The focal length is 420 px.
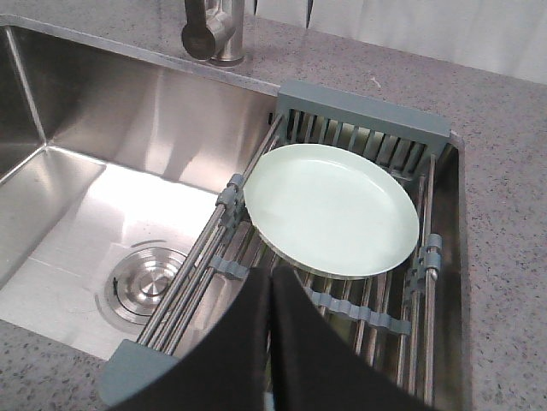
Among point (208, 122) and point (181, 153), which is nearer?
point (208, 122)

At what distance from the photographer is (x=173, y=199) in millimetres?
595

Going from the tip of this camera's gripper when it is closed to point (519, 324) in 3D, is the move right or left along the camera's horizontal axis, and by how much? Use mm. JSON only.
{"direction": "right", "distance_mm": 164}

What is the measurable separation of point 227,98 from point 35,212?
0.29 meters

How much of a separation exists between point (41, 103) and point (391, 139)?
0.48 metres

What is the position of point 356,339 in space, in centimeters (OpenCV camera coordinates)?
(6.7, 11.8, 34.3)

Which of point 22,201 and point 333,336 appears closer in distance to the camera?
point 333,336

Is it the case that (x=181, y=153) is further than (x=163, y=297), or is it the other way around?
(x=181, y=153)

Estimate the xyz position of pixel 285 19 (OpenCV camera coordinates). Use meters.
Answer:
(0.017, -0.244, 0.605)

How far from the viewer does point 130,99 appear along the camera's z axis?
0.55 m

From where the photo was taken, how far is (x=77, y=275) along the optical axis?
0.50 metres

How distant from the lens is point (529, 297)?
0.30 m

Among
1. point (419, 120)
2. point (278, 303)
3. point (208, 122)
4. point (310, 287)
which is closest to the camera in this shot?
point (278, 303)

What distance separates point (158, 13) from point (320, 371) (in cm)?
60.5

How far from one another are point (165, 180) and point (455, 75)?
41.5 centimetres

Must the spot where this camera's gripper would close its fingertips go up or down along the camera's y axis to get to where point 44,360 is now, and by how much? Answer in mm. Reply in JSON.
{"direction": "down", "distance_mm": 60}

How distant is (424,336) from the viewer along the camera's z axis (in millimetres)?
290

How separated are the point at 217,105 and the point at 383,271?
28.0 cm

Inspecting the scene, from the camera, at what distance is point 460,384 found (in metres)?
0.26

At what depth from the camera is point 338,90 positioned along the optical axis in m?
0.48

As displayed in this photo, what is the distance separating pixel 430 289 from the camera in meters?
0.31

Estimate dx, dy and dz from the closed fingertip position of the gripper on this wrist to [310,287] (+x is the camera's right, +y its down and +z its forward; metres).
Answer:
(0.033, 0.054, 0.255)

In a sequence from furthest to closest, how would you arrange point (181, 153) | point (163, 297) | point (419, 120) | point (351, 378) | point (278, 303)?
point (181, 153) → point (419, 120) → point (163, 297) → point (278, 303) → point (351, 378)

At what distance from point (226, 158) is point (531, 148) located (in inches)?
13.71

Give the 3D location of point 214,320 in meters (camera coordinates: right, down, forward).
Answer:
(-0.047, 0.103, 0.343)

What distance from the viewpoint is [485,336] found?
0.28m

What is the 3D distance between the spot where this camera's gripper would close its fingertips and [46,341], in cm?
18.2
